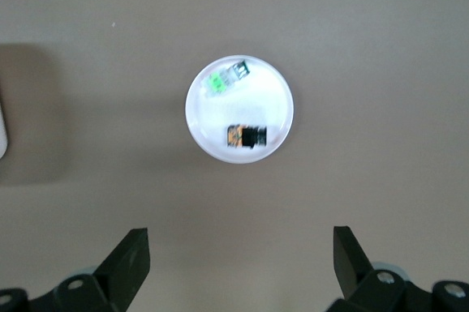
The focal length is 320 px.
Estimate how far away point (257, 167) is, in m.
0.57
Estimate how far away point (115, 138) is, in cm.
56.7
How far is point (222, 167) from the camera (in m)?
0.57
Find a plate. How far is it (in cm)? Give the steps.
Location: (258, 100)
Edge pixels: (185, 109), (293, 109)
Apparent size = 293 - 185 = 108 px
Physical size ≈ 18.5 cm
Distance = focal length · physical size / apparent size = 320 · 18.5 / 108 = 54.8 cm
